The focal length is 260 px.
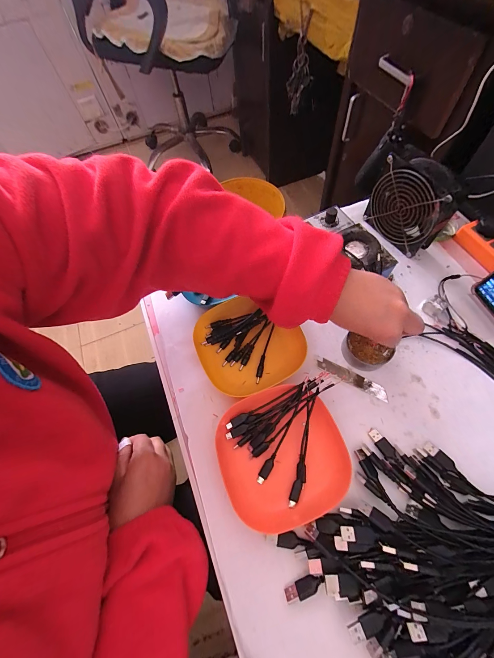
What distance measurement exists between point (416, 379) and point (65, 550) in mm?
403

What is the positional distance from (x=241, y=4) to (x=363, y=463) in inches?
56.65

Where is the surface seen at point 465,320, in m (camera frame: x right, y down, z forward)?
(0.321, -0.012, 0.375)

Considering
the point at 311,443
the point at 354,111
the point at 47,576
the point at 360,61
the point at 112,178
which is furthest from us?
the point at 354,111

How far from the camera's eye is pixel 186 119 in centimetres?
144.3

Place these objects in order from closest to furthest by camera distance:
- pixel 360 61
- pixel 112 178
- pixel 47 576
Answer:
1. pixel 47 576
2. pixel 112 178
3. pixel 360 61

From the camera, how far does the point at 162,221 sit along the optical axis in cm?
23.8

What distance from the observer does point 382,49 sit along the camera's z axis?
1.616 ft

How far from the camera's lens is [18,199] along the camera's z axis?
7.53 inches

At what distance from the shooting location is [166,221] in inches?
9.39

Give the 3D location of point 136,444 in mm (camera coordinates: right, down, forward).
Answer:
(-138, 147, 336)

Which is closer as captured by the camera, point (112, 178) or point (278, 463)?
point (112, 178)

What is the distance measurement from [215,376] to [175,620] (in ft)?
0.808

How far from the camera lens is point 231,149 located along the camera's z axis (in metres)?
1.461

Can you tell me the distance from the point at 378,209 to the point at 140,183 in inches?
15.26

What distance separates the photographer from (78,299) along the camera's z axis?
0.837 ft

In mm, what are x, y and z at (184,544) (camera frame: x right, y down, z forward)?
(-60, 211, 256)

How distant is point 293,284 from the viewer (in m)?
0.252

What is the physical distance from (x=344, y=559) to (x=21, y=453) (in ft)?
0.974

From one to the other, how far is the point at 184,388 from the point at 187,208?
226 mm

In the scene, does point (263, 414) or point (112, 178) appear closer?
point (112, 178)

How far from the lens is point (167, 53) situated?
91.6cm
